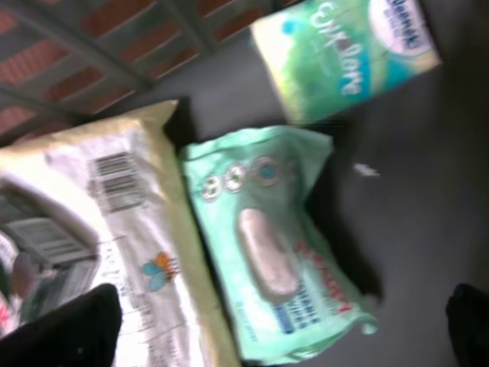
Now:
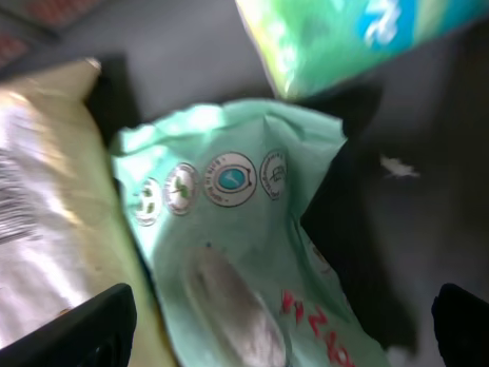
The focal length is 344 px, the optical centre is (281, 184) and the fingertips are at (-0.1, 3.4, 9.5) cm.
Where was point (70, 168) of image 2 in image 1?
[162, 166]
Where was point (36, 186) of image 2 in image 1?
[145, 175]
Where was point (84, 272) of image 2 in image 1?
[170, 231]
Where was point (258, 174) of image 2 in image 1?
[282, 169]
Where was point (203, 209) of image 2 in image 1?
[250, 188]
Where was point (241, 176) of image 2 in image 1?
[272, 169]
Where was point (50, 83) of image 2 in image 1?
[152, 115]
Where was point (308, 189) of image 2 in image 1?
[309, 180]
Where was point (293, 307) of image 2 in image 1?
[303, 249]
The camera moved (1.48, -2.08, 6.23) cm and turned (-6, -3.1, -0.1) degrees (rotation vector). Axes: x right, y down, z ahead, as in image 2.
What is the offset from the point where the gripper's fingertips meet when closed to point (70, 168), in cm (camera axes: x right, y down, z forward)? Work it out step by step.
Match in image 1: (162, 166)
Lens distortion: small
Without the rotation = (162, 166) rotated by (6, 3.1, 0.1) degrees = (181, 130)
Shift in x = 181 − 70 = 111 px
Pixels from centre = 181 − 281 = -100 px
Depth = (focal length × move right − pixels from centre × move ahead) / shift = (344 × 1.48 − (-100) × 6.23) / 111 = (509.12 − (-623)) / 111 = 1132.12 / 111 = 10.2 cm
Right of the camera = (x − centre x) × depth / focal length = (70 − 281) × 10.2 / 344 = -6.3 cm
Down from the camera = (y − centre y) × depth / focal length = (168 − 184) × 10.2 / 344 = -0.5 cm
From the fingertips = (right, down, depth) − fingertips = (-6.3, -0.5, 10.2) − (-0.1, 3.4, 9.5) = (-6.2, -3.9, 0.7) cm
Between the fingers? no
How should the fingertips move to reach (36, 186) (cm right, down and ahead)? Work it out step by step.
Match in image 1: (145, 175)
Lens distortion: small
Without the rotation = (145, 175) rotated by (6, 3.1, 0.1) degrees = (165, 139)
Shift in x = 165 − 36 = 129 px
Pixels from centre = 165 − 281 = -116 px
Depth = (focal length × move right − pixels from centre × move ahead) / shift = (344 × 1.48 − (-116) × 6.23) / 129 = (509.12 − (-722.68)) / 129 = 1231.8 / 129 = 9.5 cm
Right of the camera = (x − centre x) × depth / focal length = (36 − 281) × 9.5 / 344 = -6.8 cm
Down from the camera = (y − centre y) × depth / focal length = (186 − 184) × 9.5 / 344 = 0.1 cm
From the fingertips = (right, down, depth) − fingertips = (-6.8, 0.1, 9.5) − (-0.1, 3.4, 9.5) = (-6.7, -3.3, 0.0) cm
Between the fingers? no
